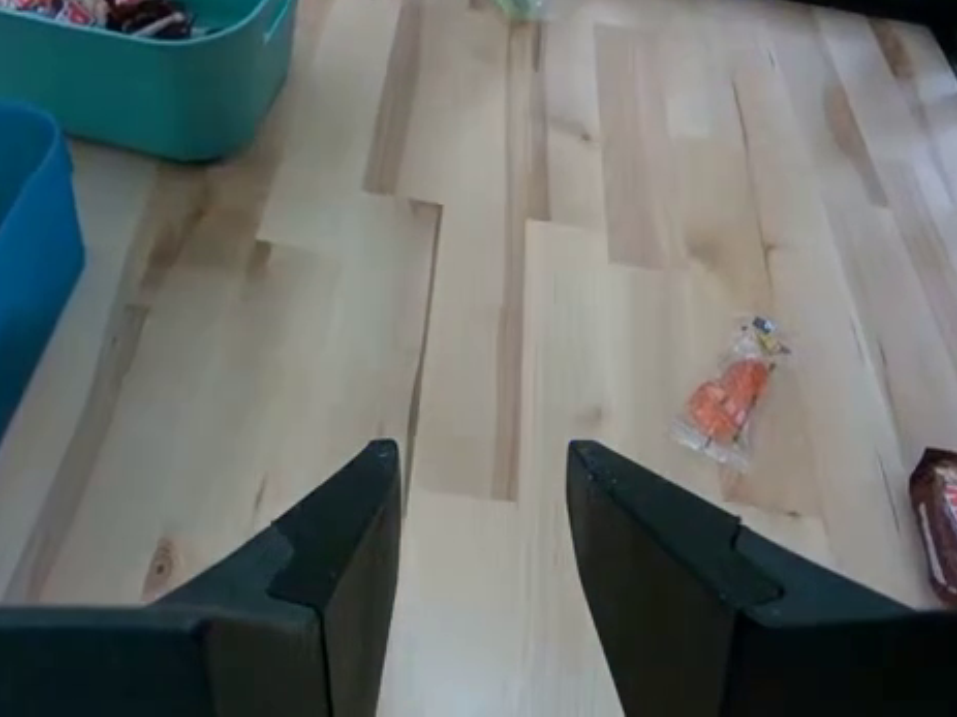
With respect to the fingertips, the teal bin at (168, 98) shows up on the left side of the frame.
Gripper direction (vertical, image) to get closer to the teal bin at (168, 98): up.
